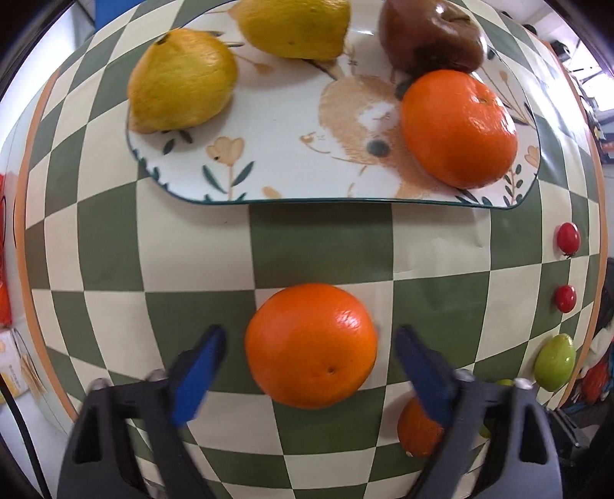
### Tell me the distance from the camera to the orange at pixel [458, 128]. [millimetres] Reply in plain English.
Depth: 68 mm.

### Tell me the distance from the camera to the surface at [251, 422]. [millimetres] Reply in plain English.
Depth: 142 mm.

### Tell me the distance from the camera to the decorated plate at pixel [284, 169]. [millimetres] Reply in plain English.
Depth: 108 mm.

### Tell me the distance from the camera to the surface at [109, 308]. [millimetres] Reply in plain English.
Depth: 130 mm.

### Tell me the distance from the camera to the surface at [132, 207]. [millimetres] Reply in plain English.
Depth: 121 mm.

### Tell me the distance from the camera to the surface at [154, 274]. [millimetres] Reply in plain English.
Depth: 127 mm.

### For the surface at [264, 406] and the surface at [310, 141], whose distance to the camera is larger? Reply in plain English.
Probably the surface at [264, 406].

